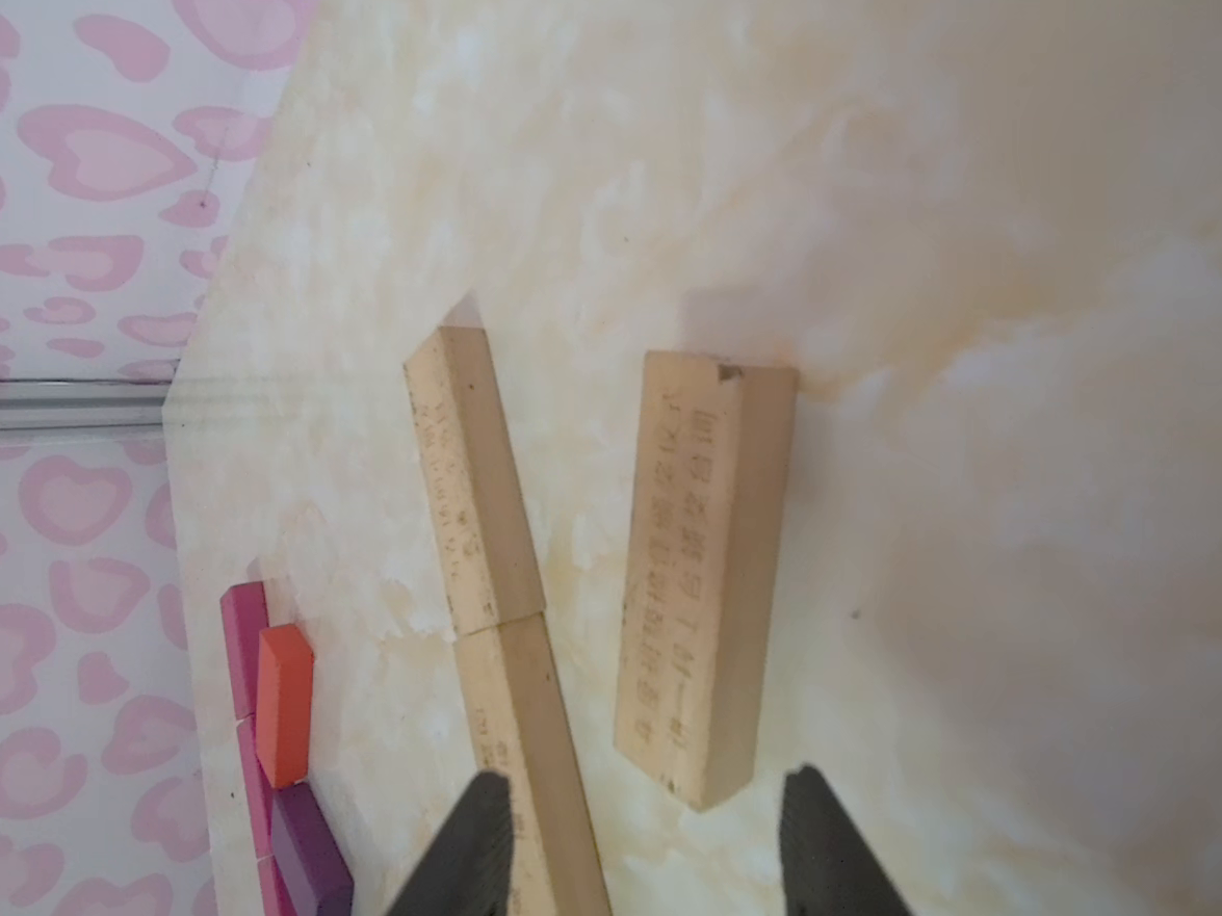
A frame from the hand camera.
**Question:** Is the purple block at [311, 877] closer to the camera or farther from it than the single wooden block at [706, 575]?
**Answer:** Farther

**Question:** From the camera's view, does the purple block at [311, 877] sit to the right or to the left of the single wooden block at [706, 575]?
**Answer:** Left

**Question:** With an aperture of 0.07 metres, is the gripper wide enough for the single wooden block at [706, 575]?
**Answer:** Yes

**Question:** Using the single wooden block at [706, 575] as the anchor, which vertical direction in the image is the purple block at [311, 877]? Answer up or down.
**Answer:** Down

